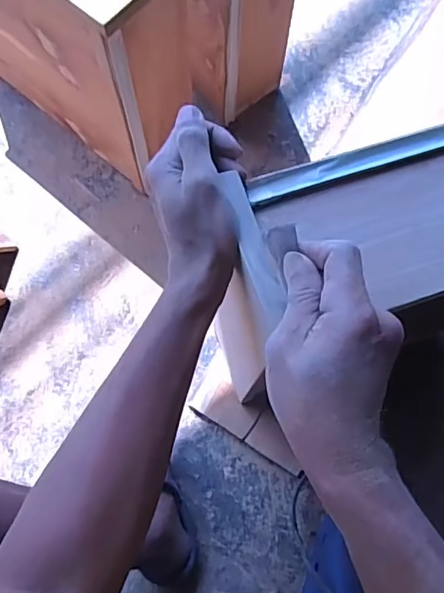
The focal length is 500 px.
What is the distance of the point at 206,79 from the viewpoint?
32.10 inches

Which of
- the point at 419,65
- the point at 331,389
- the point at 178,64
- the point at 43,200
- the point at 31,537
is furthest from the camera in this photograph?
the point at 419,65

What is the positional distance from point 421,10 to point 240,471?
895mm

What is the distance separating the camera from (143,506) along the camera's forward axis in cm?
34.3

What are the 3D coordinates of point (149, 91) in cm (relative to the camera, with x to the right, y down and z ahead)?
(-9.6, -26.8, 67.4)

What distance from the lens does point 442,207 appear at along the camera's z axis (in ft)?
1.316

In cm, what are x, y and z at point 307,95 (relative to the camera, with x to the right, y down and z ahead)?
(15.2, -35.7, 92.1)

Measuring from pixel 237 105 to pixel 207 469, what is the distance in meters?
0.593

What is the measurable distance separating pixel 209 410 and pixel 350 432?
18.98 inches

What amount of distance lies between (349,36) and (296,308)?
2.728ft

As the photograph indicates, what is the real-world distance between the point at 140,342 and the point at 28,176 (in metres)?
0.606

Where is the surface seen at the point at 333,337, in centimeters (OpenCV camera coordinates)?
(6.1, 2.4, 27.7)

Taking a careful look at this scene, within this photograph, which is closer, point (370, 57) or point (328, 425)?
point (328, 425)

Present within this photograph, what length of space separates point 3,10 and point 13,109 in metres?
0.226

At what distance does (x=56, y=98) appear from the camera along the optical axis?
80.8 cm

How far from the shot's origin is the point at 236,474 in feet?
2.396

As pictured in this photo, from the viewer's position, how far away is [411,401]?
76.8 centimetres

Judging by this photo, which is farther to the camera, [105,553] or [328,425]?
[105,553]

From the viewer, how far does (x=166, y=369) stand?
14.14 inches

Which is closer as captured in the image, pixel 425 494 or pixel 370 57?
pixel 425 494

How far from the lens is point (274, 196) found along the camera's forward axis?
1.294 ft

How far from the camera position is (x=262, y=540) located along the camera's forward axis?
2.305 feet

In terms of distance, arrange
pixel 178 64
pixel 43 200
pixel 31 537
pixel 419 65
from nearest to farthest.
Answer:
pixel 31 537
pixel 178 64
pixel 43 200
pixel 419 65
